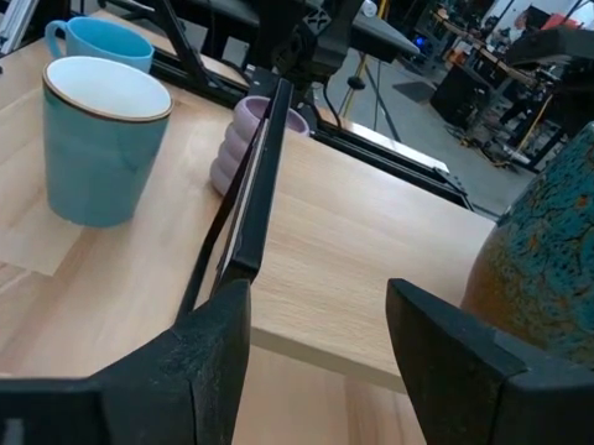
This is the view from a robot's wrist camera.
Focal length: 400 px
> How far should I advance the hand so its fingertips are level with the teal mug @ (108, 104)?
Approx. 20.6 cm
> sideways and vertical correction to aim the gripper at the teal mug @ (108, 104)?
Left by 13.9 cm; up by 3.6 cm
